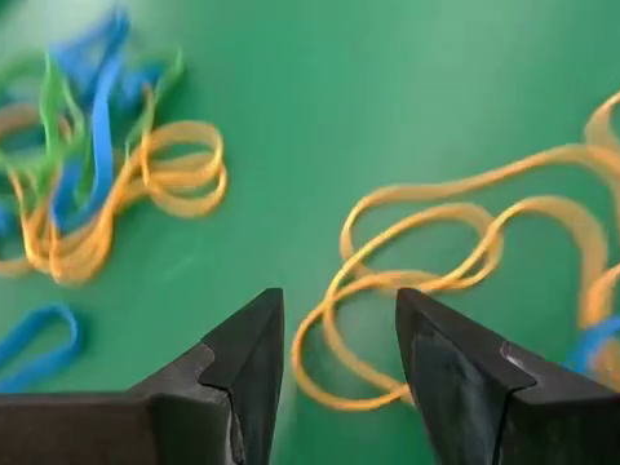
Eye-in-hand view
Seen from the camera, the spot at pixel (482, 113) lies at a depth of 0.152 meters.
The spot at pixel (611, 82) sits 0.149 meters from the camera.
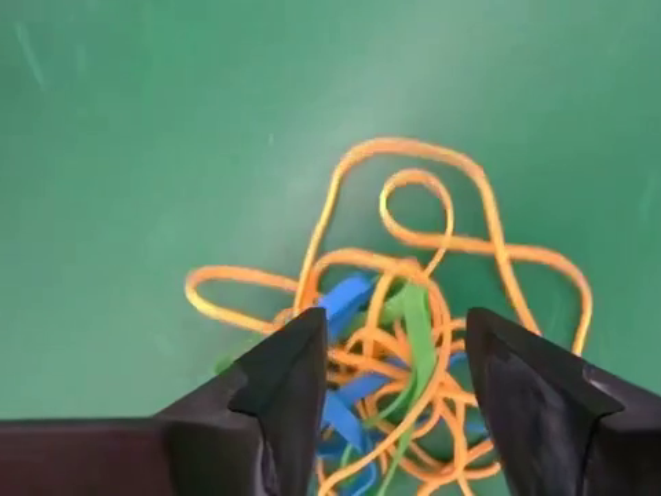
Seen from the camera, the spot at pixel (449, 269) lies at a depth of 0.146 meters.
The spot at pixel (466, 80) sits 0.145 meters from the camera.
